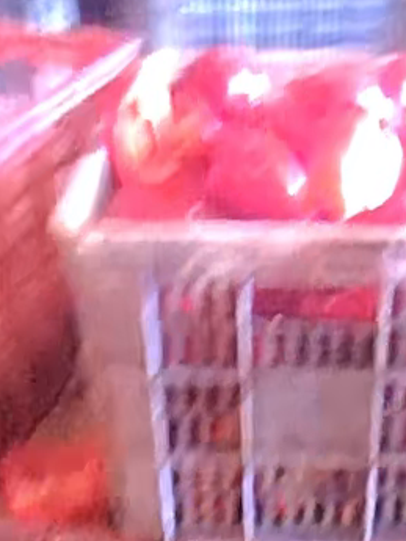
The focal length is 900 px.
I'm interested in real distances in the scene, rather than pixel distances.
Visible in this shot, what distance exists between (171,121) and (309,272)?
0.970 feet

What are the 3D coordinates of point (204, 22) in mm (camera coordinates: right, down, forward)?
(9, -447, 1767)

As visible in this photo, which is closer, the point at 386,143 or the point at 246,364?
the point at 246,364

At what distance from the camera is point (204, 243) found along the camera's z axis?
0.62 meters

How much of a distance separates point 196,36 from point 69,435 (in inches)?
42.05

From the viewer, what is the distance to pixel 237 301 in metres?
0.64

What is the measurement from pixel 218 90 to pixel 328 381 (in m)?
0.38

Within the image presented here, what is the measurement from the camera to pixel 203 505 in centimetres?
71.1

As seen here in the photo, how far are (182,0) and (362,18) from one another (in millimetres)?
369

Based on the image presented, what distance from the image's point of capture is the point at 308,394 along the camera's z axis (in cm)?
67.1

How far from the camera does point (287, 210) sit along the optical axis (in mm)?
662

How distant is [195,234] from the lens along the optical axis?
2.007 ft

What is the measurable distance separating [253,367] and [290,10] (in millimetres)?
1222

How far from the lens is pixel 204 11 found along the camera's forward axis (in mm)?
1728

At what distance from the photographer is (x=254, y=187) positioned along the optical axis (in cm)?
66.4

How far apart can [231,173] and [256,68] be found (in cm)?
34.1

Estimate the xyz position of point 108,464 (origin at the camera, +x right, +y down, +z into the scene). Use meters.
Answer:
(-0.077, 0.160, 0.740)

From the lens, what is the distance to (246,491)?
0.71m

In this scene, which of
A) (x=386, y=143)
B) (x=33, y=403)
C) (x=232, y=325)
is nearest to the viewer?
(x=232, y=325)

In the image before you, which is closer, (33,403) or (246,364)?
(246,364)

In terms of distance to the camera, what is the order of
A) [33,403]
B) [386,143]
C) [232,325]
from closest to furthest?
[232,325]
[386,143]
[33,403]

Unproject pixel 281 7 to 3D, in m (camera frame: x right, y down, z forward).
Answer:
(0.148, -0.472, 1.740)

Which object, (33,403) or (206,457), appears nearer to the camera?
(206,457)
